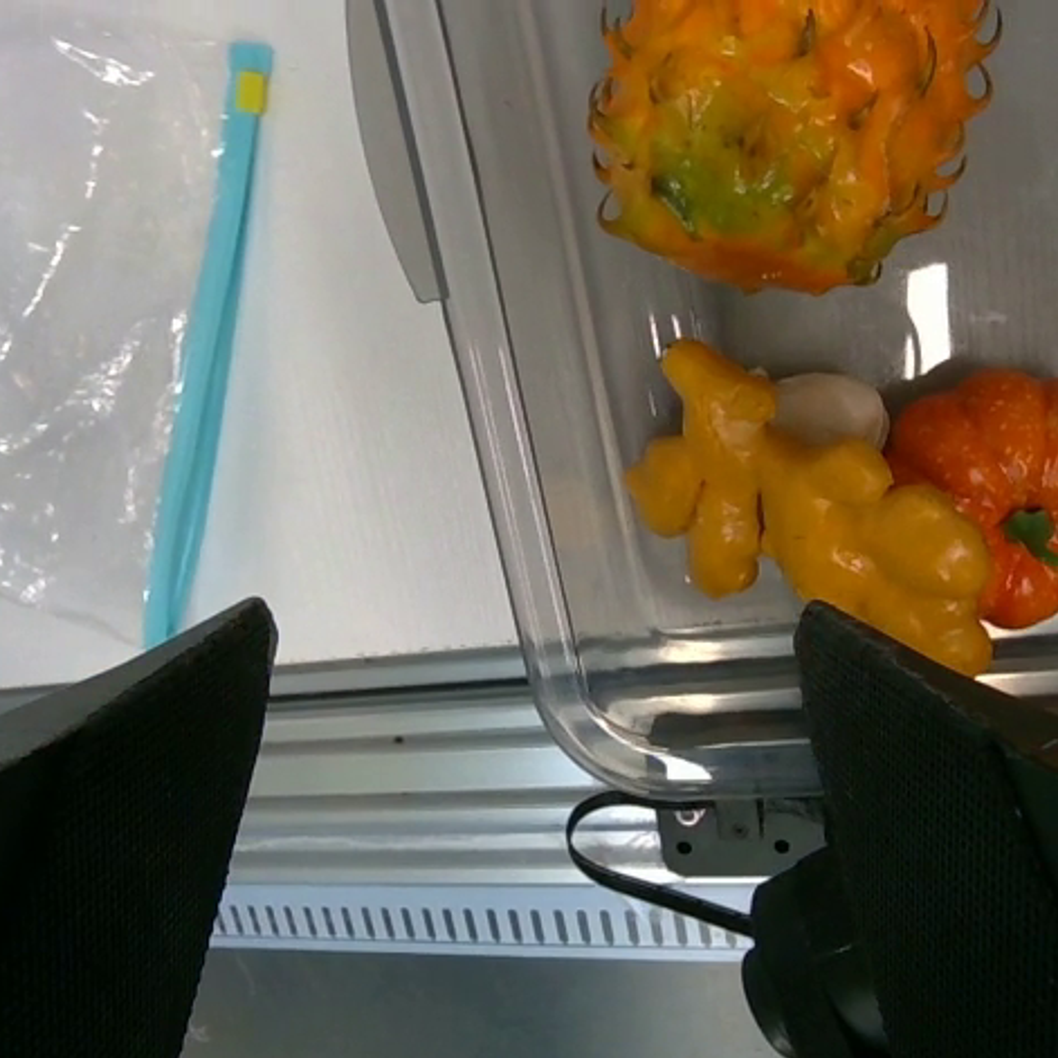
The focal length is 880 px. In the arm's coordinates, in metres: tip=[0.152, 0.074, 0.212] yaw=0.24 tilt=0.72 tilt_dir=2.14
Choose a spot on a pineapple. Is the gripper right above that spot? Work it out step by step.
Pineapple: pixel (780, 135)
Where the gripper would land: (662, 493)
Offset right in the picture: about 0.036 m
Offset up in the picture: about 0.098 m
Picture right, in the arm's axes = (cos(yaw), sin(yaw)) = (cos(0.24), sin(0.24)) = (0.971, 0.238)
Picture up, in the arm's axes = (-sin(yaw), cos(yaw)) = (-0.238, 0.971)
Move = offset right * picture right + offset up * picture up = 0.036 * (0.971, 0.238) + 0.098 * (-0.238, 0.971) = (0.012, 0.104) m
Target = tip + move = (0.152, 0.074) + (0.012, 0.104) = (0.164, 0.178) m
Distance to move = sqrt(0.012^2 + 0.104^2) = 0.105 m
Lined up (within 0.02 m)? 0.105 >= 0.02, so no
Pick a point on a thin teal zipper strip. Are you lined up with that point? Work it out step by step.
Thin teal zipper strip: pixel (187, 488)
Where the gripper would land: (662, 493)
Offset right in the picture: about -0.220 m
Offset up in the picture: about -0.011 m
Picture right, in the arm's axes = (cos(yaw), sin(yaw)) = (cos(0.24), sin(0.24)) = (0.971, 0.238)
Picture up, in the arm's axes = (-sin(yaw), cos(yaw)) = (-0.238, 0.971)
Move = offset right * picture right + offset up * picture up = -0.220 * (0.971, 0.238) + (-0.011) * (-0.238, 0.971) = (-0.211, -0.063) m
Target = tip + move = (0.152, 0.074) + (-0.211, -0.063) = (-0.059, 0.011) m
Distance to move = sqrt((-0.211)^2 + (-0.063)^2) = 0.220 m
Lined up (within 0.02 m)? 0.220 >= 0.02, so no
